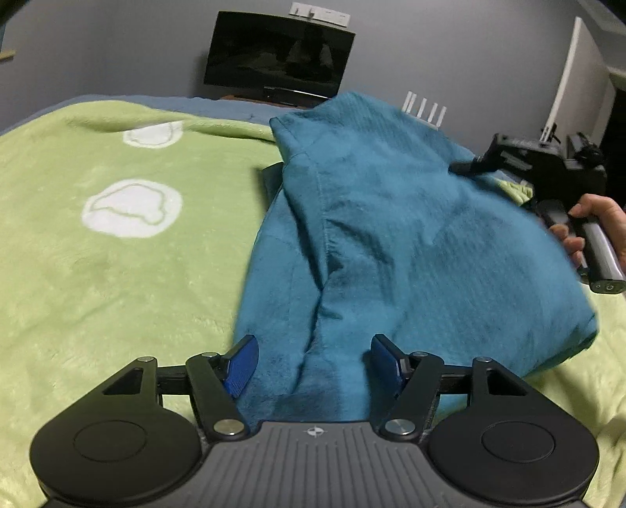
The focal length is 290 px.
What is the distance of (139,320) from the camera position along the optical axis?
170 millimetres

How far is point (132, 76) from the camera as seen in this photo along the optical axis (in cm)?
141.1

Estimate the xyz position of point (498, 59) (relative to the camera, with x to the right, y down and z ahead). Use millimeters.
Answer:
(1268, -1464, 1288)

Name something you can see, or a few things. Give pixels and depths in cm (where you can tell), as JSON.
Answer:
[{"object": "white door", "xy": [571, 78]}, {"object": "large teal garment", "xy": [391, 242]}, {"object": "dark TV", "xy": [280, 59], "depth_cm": 135.3}, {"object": "green blanket", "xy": [117, 254], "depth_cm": 20.7}]

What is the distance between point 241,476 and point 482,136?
225.5 centimetres

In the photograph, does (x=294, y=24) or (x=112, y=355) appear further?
(x=294, y=24)

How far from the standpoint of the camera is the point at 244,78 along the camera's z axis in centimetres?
142.2

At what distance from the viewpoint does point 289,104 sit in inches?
60.96

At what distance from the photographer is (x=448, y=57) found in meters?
1.366

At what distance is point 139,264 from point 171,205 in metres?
0.094

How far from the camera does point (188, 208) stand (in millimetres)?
278

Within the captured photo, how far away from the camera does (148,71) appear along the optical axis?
141.5 centimetres

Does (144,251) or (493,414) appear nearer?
(493,414)

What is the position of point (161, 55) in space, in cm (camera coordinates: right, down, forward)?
(-104.8, -148.0, 135.6)

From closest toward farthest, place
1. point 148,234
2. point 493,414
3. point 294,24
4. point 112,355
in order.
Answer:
point 493,414 < point 112,355 < point 148,234 < point 294,24

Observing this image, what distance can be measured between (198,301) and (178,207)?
0.131m

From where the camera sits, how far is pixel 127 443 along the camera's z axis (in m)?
0.046

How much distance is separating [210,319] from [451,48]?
6.920 ft
